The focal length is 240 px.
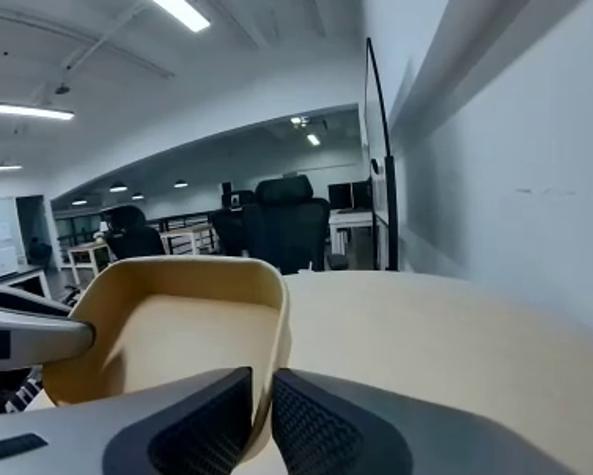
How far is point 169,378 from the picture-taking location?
0.129m

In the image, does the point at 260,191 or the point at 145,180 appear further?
the point at 145,180

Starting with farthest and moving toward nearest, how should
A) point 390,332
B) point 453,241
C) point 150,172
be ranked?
1. point 150,172
2. point 453,241
3. point 390,332

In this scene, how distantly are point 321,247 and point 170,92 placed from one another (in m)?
3.749

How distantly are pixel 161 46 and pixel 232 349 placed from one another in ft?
12.867

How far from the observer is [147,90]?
3.232 m

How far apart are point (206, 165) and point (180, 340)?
16.965 feet

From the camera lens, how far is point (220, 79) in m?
3.018

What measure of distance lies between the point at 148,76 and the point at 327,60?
2881 mm

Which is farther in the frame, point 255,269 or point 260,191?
point 260,191

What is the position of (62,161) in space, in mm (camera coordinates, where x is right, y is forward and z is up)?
(-5429, 3854, 1906)

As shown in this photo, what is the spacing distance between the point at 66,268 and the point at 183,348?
22.156 ft

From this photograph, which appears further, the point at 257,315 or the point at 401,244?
the point at 401,244

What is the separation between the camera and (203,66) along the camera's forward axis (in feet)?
9.902

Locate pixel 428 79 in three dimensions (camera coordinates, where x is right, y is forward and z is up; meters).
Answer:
(0.593, 0.882, 0.690)

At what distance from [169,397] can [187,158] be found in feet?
17.414

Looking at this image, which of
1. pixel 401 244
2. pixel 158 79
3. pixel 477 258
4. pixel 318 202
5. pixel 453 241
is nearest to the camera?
pixel 477 258

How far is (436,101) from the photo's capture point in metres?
1.078

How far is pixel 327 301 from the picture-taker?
0.583m

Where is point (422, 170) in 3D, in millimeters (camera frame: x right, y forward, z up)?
(888, 1563, 470)

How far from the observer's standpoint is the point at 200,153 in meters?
4.546

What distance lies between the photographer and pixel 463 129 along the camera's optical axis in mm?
864

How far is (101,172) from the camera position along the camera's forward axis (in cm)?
371.3
